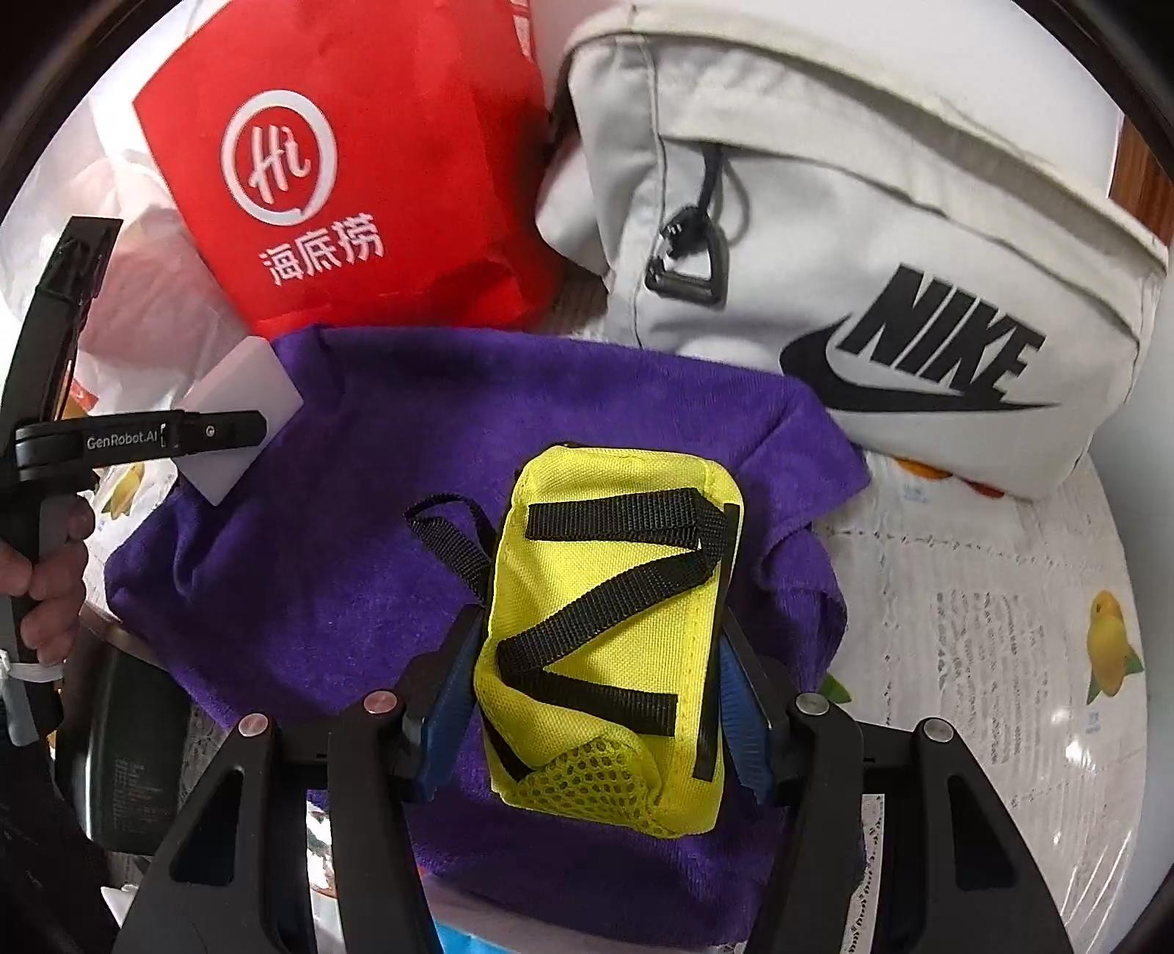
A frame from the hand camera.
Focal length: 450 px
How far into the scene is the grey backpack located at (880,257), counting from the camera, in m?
0.119 meters

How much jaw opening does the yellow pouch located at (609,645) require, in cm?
5.6 centimeters

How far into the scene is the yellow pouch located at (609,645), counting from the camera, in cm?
10.5 centimeters

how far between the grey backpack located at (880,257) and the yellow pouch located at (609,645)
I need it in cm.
15.5 centimeters

